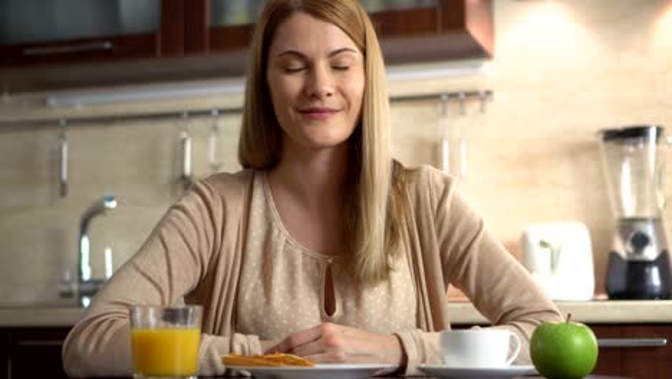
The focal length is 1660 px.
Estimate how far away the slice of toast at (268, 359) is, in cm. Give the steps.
Endpoints: (222, 361), (312, 361)
Actual size ≈ 11.0 cm
Size in the image = 312 - 222 = 90 px
Distance = focal length * actual size / size in the image = 1660 * 11.0 / 90 = 202.9 cm
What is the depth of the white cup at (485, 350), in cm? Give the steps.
Endpoints: (440, 347), (520, 348)
Actual size ≈ 10.0 cm
Size in the image = sqrt((520 - 440)^2 + (348 - 347)^2) = 80 px
Distance = focal length * actual size / size in the image = 1660 * 10.0 / 80 = 207.5 cm
